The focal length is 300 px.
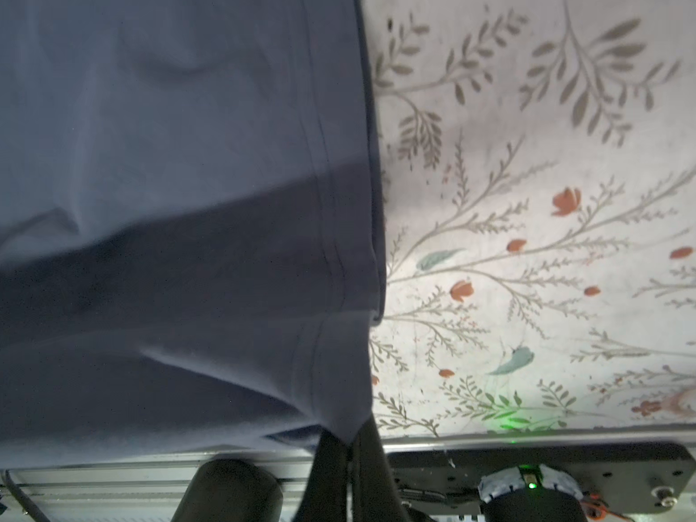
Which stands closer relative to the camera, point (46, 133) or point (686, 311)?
point (46, 133)

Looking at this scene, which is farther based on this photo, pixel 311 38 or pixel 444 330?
pixel 444 330

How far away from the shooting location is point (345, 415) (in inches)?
3.46

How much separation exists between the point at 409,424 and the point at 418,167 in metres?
0.17

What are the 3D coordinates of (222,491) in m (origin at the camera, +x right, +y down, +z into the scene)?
(-0.098, 0.167, 0.237)

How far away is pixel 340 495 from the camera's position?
6.3 cm

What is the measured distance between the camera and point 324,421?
0.09 meters

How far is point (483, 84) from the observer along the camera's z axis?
0.11 m

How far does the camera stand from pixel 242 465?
0.25 m

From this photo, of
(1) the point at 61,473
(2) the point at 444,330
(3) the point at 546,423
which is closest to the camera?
(2) the point at 444,330

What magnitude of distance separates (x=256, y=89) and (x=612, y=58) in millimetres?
126

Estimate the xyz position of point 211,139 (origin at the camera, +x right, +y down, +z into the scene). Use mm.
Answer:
(-54, -44, 118)

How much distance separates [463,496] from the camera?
0.22m

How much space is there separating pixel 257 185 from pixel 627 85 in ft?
0.47

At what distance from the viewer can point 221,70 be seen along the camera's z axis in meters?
0.11

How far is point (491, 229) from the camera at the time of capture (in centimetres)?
13.6

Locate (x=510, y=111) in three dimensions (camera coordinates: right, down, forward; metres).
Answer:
(0.061, -0.053, 0.112)

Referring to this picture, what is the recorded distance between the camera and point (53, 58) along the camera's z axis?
10.8 centimetres

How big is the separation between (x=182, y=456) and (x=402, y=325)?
0.741 ft

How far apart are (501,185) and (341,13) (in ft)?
0.28

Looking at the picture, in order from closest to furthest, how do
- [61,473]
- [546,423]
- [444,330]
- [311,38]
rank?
[311,38], [444,330], [546,423], [61,473]
